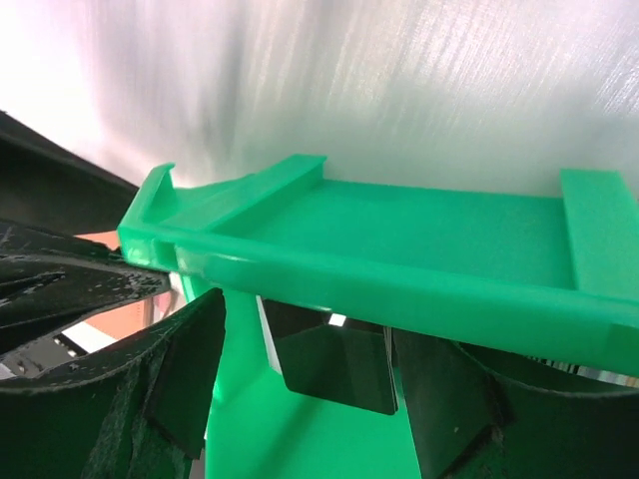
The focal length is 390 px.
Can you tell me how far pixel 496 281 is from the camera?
0.072 metres

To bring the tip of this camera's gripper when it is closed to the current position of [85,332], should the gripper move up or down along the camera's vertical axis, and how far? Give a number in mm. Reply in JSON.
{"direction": "down", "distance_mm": 52}

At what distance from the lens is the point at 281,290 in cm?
9.0

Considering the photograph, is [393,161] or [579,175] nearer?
[579,175]

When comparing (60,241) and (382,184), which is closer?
(60,241)

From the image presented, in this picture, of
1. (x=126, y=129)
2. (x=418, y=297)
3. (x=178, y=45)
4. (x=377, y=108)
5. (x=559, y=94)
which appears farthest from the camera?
(x=126, y=129)

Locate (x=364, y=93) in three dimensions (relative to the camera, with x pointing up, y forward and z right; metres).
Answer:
(0.051, 0.133, 0.015)

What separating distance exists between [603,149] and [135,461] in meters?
0.138

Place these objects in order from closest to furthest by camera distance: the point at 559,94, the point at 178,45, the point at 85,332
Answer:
1. the point at 559,94
2. the point at 178,45
3. the point at 85,332

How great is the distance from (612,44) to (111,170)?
218 mm

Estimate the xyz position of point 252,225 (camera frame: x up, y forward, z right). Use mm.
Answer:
(5, 112, -19)

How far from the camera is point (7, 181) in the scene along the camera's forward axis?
0.137 meters

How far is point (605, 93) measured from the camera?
104 mm

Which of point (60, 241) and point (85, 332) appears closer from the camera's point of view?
point (60, 241)

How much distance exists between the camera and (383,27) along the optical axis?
0.397 ft

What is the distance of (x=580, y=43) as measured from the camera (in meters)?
0.102

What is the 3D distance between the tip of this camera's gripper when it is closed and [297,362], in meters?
0.033

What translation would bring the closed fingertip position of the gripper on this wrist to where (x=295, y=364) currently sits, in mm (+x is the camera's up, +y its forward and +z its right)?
(-31, 14, -6)

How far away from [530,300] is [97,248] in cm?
12.6

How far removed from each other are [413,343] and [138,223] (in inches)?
3.36

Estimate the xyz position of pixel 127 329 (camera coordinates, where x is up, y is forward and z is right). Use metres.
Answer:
(-0.055, 0.246, -0.122)

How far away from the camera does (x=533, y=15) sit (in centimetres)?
10.3

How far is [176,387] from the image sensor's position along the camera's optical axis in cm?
9.3

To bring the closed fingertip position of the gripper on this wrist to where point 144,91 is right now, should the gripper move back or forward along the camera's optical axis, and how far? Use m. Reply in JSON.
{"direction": "forward", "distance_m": 0.027}

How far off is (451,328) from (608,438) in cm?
3.2

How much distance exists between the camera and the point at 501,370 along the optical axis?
0.251 feet

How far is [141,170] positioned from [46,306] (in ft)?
0.291
